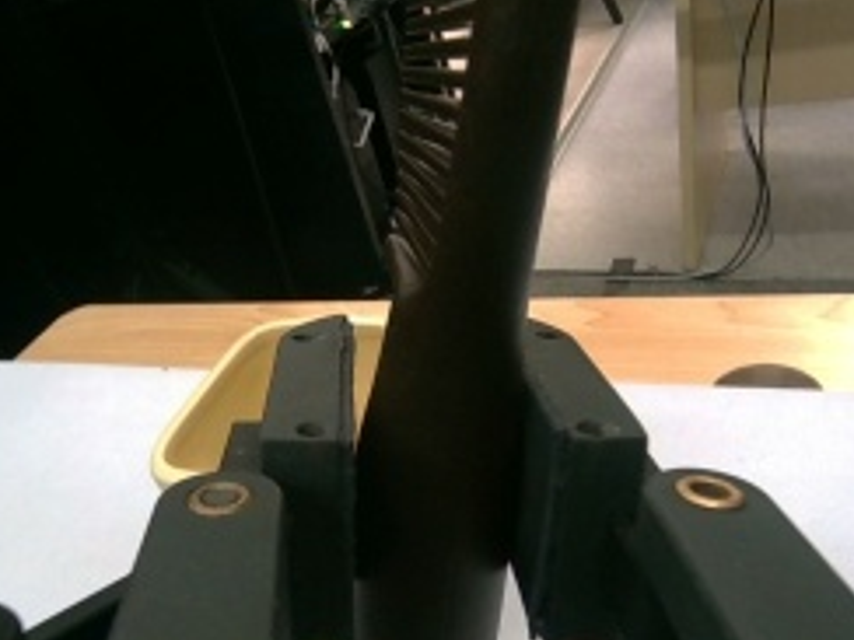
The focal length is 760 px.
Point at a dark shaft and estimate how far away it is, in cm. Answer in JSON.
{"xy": [442, 424], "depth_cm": 8.7}
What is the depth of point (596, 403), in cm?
8.4
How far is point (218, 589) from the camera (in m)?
0.061
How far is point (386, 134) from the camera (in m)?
1.719
